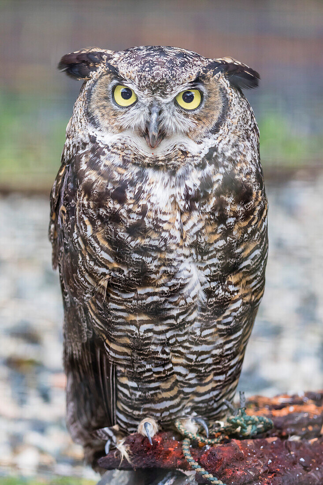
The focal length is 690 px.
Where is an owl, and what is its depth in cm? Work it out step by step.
Position in the image: (157, 241)
Opposite edges: (150, 442), (168, 49)
Span in the image = √((168 − 150)² + (442 − 49)²) = 393 px
Real span ≈ 43.5 cm
Depth = focal length × real span ÷ span in the image = 690 × 43.5 ÷ 393 = 76.4 cm
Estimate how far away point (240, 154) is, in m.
0.756
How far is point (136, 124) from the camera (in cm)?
71.6
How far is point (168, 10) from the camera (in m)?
0.720
